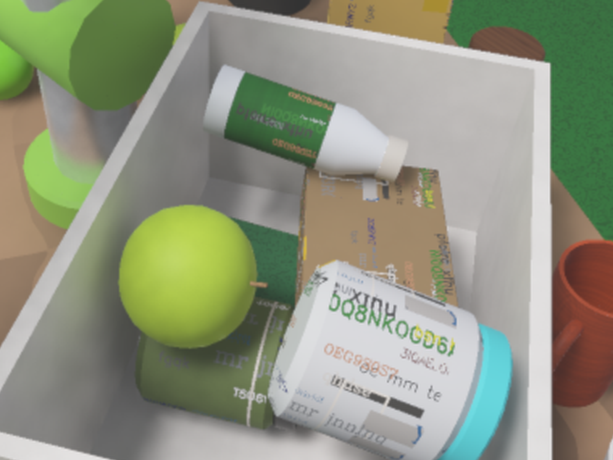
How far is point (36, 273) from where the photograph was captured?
0.624m

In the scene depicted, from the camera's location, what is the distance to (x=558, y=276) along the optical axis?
53.4 cm

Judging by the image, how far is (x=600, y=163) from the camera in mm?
1852

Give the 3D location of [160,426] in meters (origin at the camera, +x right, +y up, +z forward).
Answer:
(-0.100, -0.134, 0.539)

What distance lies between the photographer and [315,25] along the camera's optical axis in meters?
0.592

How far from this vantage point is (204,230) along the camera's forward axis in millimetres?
441

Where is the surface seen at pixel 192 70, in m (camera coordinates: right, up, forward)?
(-0.083, 0.116, 0.583)

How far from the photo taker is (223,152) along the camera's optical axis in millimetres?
690

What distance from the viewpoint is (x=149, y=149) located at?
51.5cm

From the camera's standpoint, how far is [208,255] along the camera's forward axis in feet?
1.424

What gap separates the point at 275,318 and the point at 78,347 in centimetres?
12.4

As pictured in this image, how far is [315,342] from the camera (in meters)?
0.352

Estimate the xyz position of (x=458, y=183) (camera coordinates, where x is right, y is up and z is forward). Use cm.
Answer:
(12.4, 3.8, 66.2)
